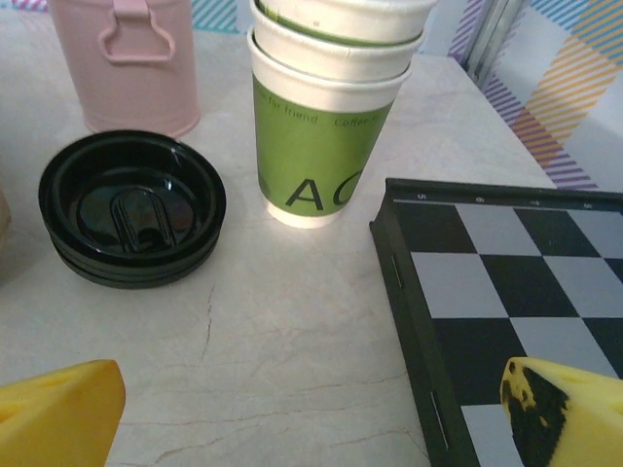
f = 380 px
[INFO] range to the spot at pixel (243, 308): 21 cm.
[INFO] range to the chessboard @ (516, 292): 20 cm.
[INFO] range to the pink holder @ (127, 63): 25 cm.
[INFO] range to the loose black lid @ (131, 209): 21 cm.
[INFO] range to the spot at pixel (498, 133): 39 cm.
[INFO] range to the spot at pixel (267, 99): 20 cm.
